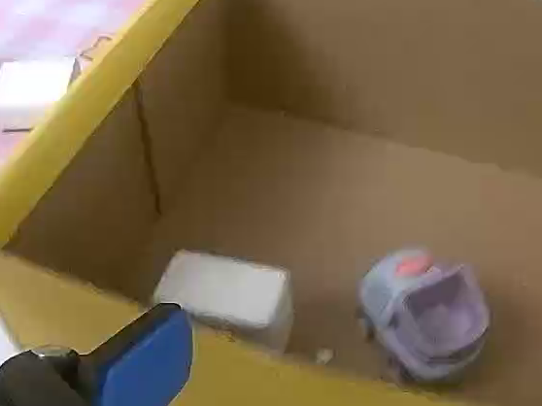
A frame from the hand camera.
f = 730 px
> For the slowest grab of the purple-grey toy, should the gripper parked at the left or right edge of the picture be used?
left
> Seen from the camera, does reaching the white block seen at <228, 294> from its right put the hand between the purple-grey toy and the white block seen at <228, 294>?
yes
